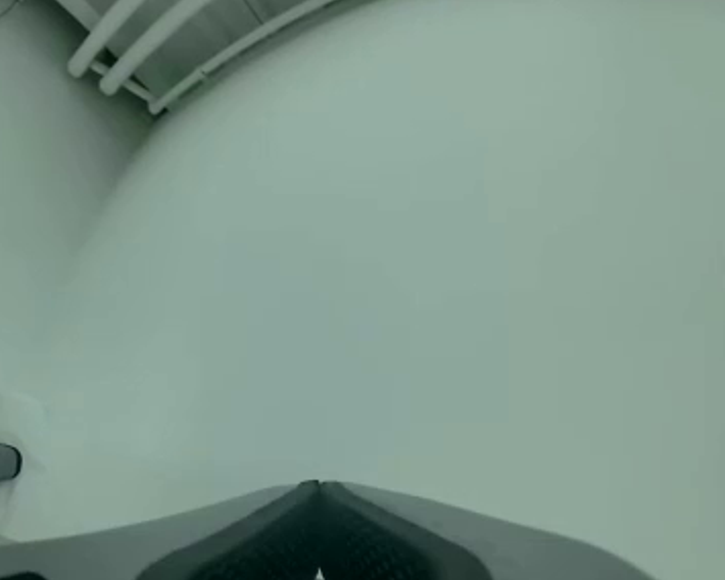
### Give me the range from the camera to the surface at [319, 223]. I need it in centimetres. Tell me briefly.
Depth: 35.8cm.

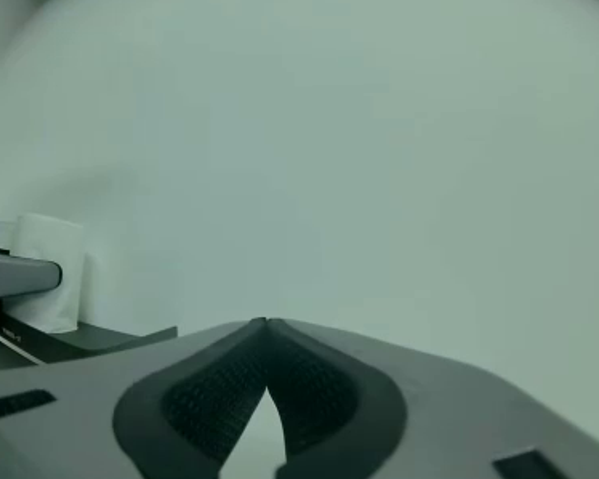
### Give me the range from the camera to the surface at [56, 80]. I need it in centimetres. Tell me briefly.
Depth: 26.3cm.

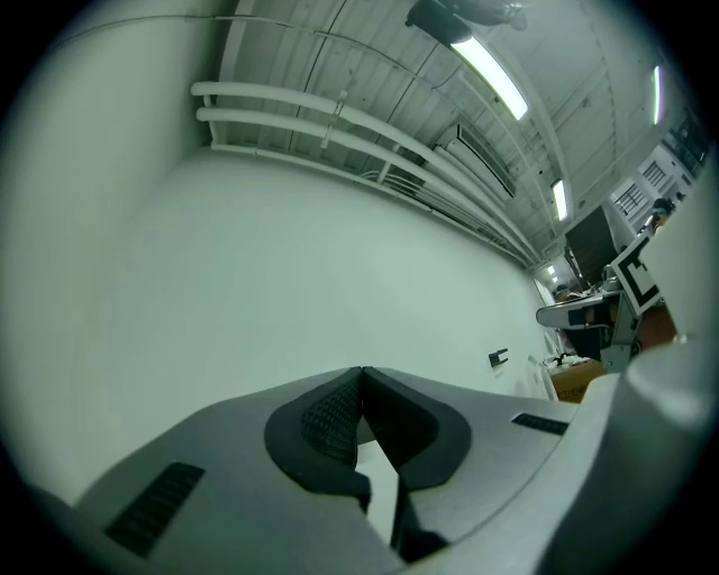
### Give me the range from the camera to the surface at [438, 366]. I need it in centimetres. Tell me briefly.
Depth: 80.0cm.

